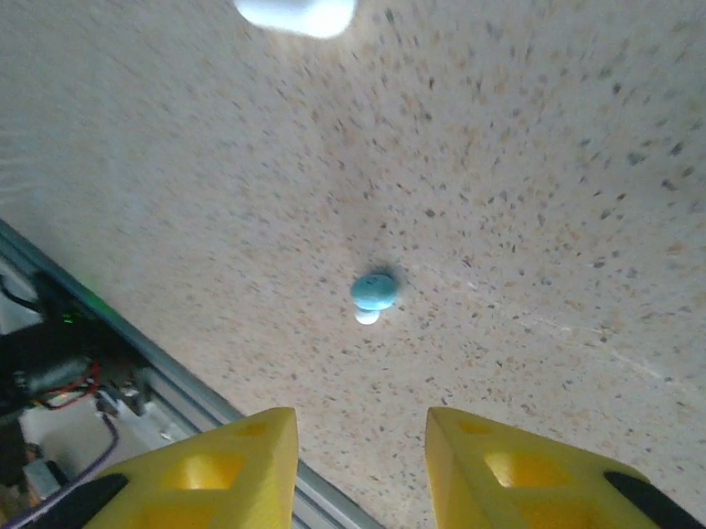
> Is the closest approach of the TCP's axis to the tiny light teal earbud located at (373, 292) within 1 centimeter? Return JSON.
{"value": false}
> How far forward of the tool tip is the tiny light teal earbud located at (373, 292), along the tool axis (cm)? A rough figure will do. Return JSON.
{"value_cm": 9}
